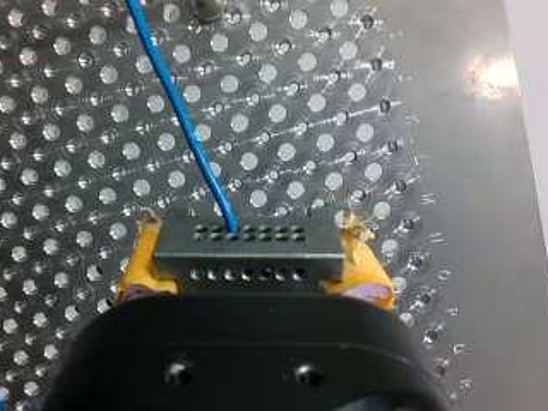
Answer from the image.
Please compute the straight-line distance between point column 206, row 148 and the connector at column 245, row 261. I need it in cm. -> That's roughly 15.3 cm.
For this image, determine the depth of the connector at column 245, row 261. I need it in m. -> It's 0.123 m away.
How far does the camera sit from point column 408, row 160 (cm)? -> That's 25.9 cm.
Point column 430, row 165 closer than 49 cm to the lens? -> Yes
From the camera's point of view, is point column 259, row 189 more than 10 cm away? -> Yes
